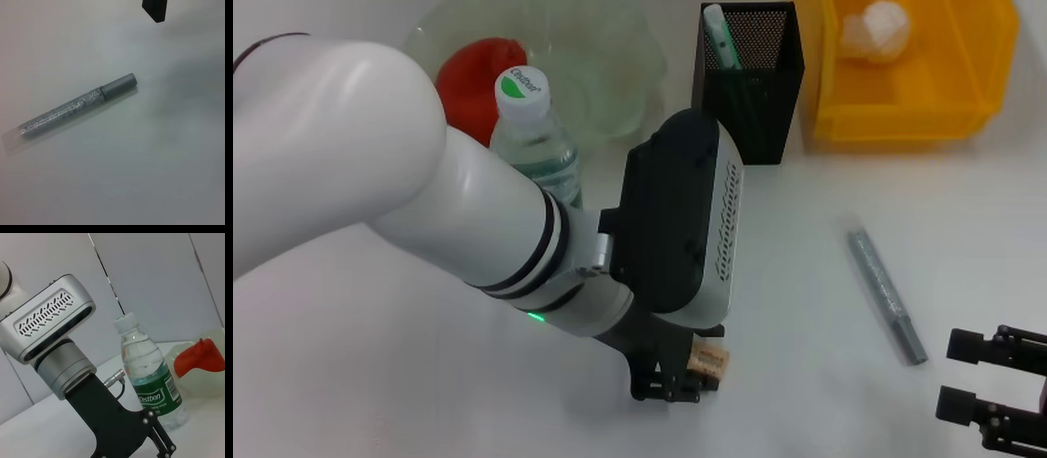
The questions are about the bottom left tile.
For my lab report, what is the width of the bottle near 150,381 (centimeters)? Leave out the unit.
6.0
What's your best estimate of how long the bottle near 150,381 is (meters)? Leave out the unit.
0.180
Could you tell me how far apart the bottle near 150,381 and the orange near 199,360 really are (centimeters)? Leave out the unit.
14.3
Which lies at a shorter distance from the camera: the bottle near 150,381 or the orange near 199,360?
bottle
